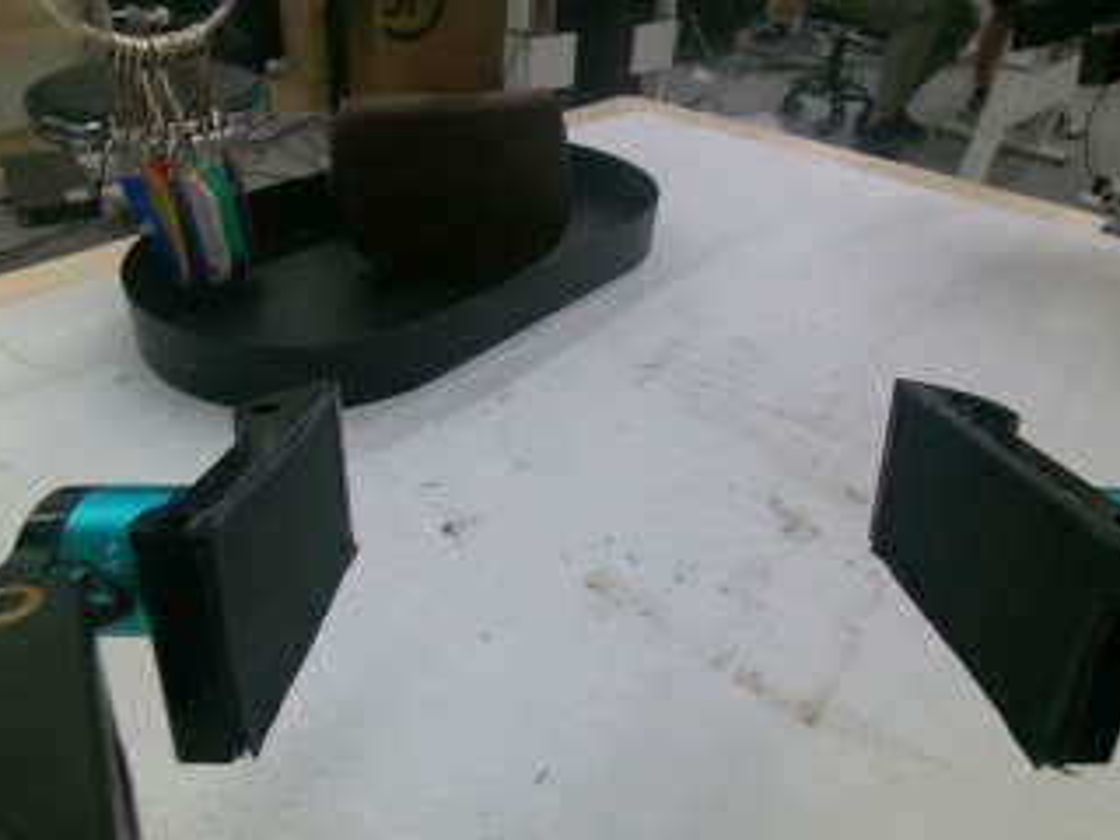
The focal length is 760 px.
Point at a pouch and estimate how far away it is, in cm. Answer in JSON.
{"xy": [453, 173], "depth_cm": 34.6}
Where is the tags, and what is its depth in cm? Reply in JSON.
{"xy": [187, 211], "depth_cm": 31.5}
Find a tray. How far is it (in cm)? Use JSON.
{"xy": [547, 271], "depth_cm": 34.5}
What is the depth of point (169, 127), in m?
0.307
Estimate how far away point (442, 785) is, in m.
0.179
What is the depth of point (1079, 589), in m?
0.070
